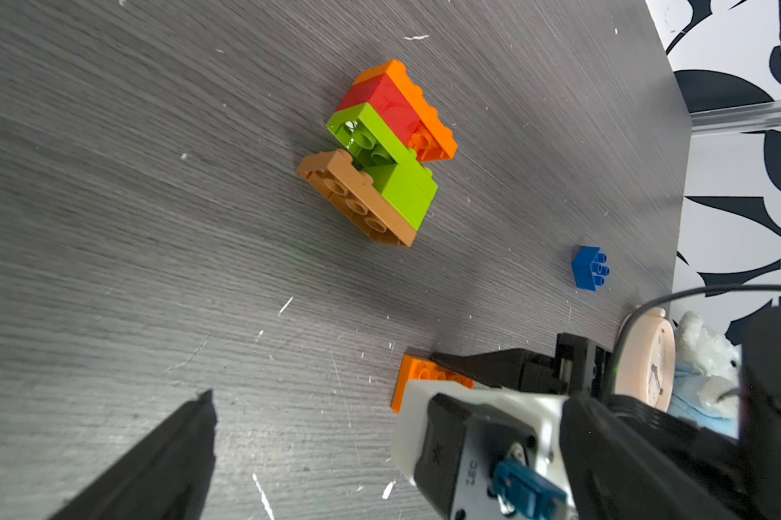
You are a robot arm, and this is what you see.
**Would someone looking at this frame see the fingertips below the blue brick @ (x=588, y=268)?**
yes

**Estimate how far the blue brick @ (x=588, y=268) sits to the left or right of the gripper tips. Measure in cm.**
right 21.5 cm

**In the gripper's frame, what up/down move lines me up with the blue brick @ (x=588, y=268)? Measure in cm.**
down 13.5 cm

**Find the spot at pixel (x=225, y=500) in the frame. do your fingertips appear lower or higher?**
higher

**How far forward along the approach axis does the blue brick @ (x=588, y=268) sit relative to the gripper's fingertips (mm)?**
about 257 mm

